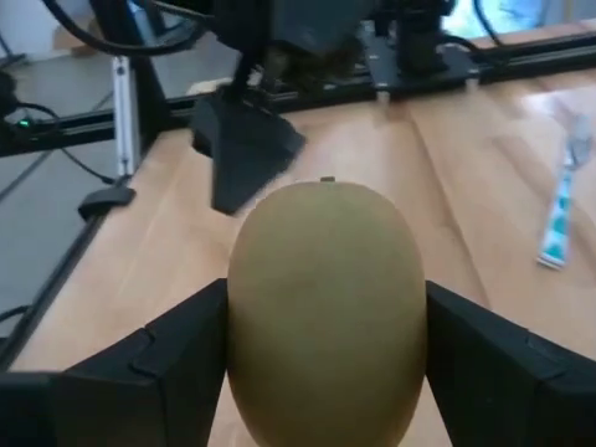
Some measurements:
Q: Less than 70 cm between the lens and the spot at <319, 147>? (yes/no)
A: Yes.
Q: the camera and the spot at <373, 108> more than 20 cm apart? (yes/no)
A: Yes.
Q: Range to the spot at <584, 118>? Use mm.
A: 405
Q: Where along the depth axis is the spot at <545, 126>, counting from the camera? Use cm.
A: 40.8
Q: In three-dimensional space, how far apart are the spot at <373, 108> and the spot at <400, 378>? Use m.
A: 0.467
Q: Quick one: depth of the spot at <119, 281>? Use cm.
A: 33.6
